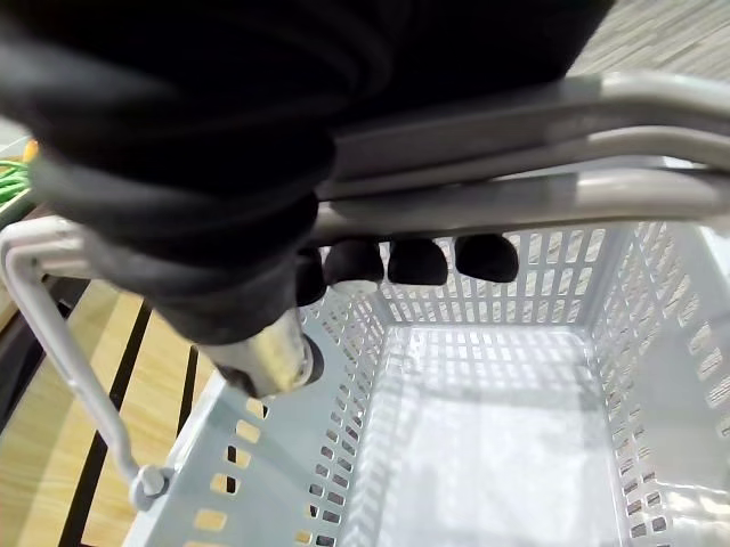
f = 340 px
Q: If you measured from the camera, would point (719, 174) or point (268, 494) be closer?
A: Point (719, 174), I think.
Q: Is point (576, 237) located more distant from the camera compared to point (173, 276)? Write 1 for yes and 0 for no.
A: 1
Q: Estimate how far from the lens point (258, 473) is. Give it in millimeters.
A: The depth is 210 millimeters.
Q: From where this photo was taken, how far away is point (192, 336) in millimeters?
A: It's 72 millimeters away.
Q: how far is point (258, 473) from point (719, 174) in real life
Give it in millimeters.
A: I'd say 236 millimeters.
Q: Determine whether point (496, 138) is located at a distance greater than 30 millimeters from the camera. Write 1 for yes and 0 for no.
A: 1
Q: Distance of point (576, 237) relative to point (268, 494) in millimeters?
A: Roughly 282 millimeters.
